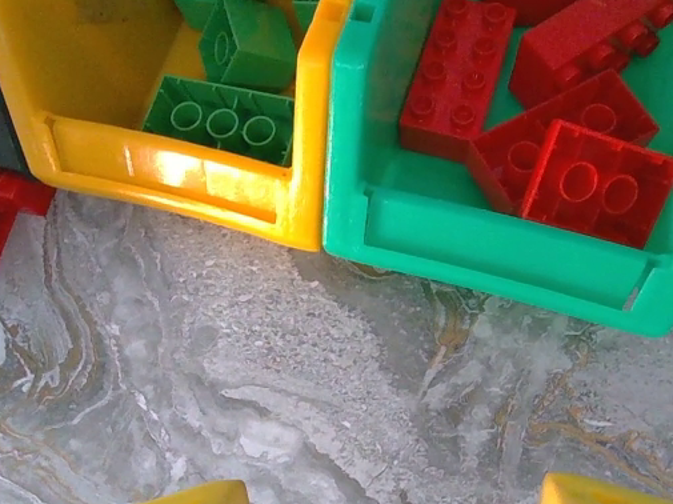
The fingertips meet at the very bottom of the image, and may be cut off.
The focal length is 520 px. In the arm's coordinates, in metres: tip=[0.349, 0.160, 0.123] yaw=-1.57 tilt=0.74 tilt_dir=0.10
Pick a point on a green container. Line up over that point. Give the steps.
Green container: at (409, 212)
Going straight down, the gripper lands at: (421, 481)
Error right in the picture ≈ 0.001 m
Error up in the picture ≈ 0.084 m
Picture right, in the arm's axes = (cos(yaw), sin(yaw)) = (cos(-1.57), sin(-1.57)) = (0.001, -1.000)
Picture up, in the arm's axes = (-sin(yaw), cos(yaw)) = (1.000, 0.001)
Move = error right · picture right + error up · picture up = 0.001 · (0.001, -1.000) + 0.084 · (1.000, 0.001) = (0.084, -0.001) m
Target = tip + move = (0.349, 0.160) + (0.084, -0.001) = (0.433, 0.159) m
Distance to move = √(0.084² + (-0.001)²) = 0.084 m
Already lined up (within 0.02 m)? 0.084 ≥ 0.02, so no
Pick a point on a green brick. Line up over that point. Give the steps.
Green brick: at (232, 119)
Going straight down, the gripper lands at: (421, 481)
Error right in the picture ≈ -0.071 m
Error up in the picture ≈ 0.142 m
Picture right, in the arm's axes = (cos(yaw), sin(yaw)) = (cos(-1.57), sin(-1.57)) = (0.001, -1.000)
Picture up, in the arm's axes = (-sin(yaw), cos(yaw)) = (1.000, 0.001)
Move = error right · picture right + error up · picture up = -0.071 · (0.001, -1.000) + 0.142 · (1.000, 0.001) = (0.142, 0.071) m
Target = tip + move = (0.349, 0.160) + (0.142, 0.071) = (0.491, 0.231) m
Distance to move = √(0.142² + 0.071²) = 0.159 m
Already lined up (within 0.02 m)? 0.159 ≥ 0.02, so no
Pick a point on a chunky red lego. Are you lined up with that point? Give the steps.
Chunky red lego: at (455, 82)
Going straight down, the gripper lands at: (421, 481)
Error right in the picture ≈ 0.020 m
Error up in the picture ≈ 0.149 m
Picture right, in the arm's axes = (cos(yaw), sin(yaw)) = (cos(-1.57), sin(-1.57)) = (0.001, -1.000)
Picture up, in the arm's axes = (-sin(yaw), cos(yaw)) = (1.000, 0.001)
Move = error right · picture right + error up · picture up = 0.020 · (0.001, -1.000) + 0.149 · (1.000, 0.001) = (0.149, -0.020) m
Target = tip + move = (0.349, 0.160) + (0.149, -0.020) = (0.498, 0.140) m
Distance to move = √(0.149² + (-0.020)²) = 0.150 m
Lined up (within 0.02 m)? 0.150 ≥ 0.02, so no
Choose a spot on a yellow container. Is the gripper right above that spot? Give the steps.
Yellow container: at (81, 52)
Going straight down, the gripper lands at: (421, 481)
Error right in the picture ≈ -0.124 m
Error up in the picture ≈ 0.161 m
Picture right, in the arm's axes = (cos(yaw), sin(yaw)) = (cos(-1.57), sin(-1.57)) = (0.001, -1.000)
Picture up, in the arm's axes = (-sin(yaw), cos(yaw)) = (1.000, 0.001)
Move = error right · picture right + error up · picture up = -0.124 · (0.001, -1.000) + 0.161 · (1.000, 0.001) = (0.161, 0.124) m
Target = tip + move = (0.349, 0.160) + (0.161, 0.124) = (0.510, 0.284) m
Distance to move = √(0.161² + 0.124²) = 0.203 m
Lined up (within 0.02 m)? 0.203 ≥ 0.02, so no
